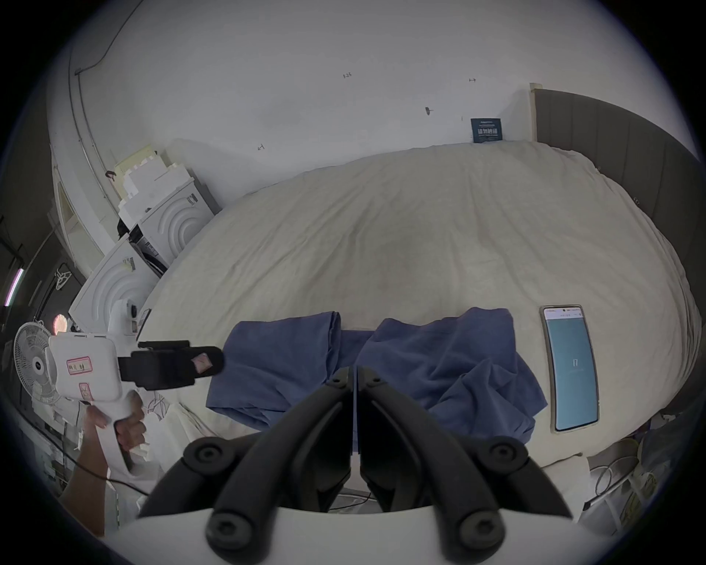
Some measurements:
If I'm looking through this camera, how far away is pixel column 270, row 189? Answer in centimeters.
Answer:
Around 103.2 centimeters.
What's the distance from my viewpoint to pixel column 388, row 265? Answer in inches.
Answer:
Around 13.6 inches.
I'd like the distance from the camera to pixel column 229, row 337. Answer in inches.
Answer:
Around 12.6 inches.
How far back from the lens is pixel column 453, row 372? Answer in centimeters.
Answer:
Around 17.0 centimeters.
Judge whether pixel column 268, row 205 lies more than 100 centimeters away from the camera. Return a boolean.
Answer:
False
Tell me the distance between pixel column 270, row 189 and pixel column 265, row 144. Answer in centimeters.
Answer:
Around 33.5 centimeters.
